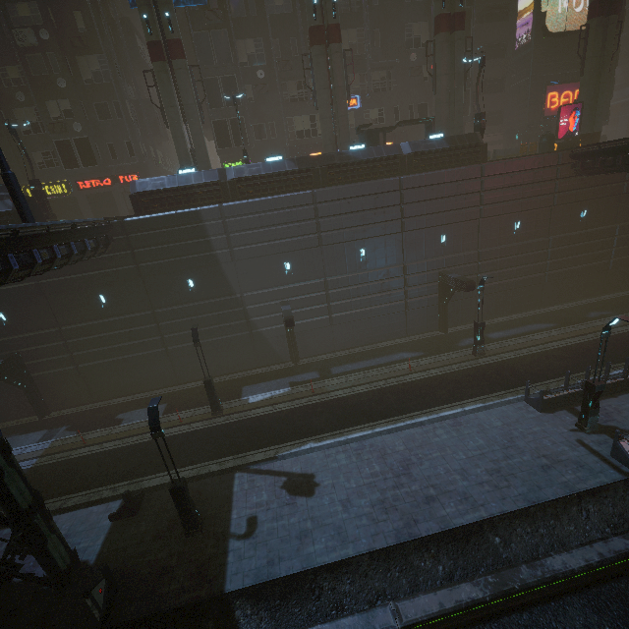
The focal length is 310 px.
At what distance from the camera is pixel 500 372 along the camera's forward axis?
750 inches

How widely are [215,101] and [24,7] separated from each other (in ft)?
45.4

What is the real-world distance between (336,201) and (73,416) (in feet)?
75.7

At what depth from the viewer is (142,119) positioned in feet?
96.8

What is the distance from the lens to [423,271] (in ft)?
77.6

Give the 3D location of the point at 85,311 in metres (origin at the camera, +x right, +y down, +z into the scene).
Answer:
(-15.05, -0.23, 20.72)

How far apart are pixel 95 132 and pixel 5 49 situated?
7.56 m

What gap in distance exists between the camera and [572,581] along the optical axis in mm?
9906

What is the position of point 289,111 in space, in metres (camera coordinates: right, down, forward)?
(-2.27, -18.42, 28.55)

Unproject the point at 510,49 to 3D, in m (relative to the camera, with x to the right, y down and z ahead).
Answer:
(19.83, -26.79, 31.81)

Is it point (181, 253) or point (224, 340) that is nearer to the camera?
point (181, 253)

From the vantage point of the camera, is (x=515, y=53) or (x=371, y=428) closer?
(x=371, y=428)

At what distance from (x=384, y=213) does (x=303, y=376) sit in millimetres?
12641

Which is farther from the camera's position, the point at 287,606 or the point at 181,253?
the point at 181,253

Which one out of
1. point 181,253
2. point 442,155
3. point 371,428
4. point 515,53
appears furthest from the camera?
point 515,53

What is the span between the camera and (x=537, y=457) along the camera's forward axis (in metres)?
13.2

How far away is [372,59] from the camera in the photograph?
28.3 meters

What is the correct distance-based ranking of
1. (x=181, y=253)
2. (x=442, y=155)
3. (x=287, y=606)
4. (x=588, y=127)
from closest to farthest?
1. (x=287, y=606)
2. (x=181, y=253)
3. (x=442, y=155)
4. (x=588, y=127)

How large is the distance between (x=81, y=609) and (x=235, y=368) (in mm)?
14691

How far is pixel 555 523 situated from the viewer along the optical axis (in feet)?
37.1

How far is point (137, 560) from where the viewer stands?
11.6 meters

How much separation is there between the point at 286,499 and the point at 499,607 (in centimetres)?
776

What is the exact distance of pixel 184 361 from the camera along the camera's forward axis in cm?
2297
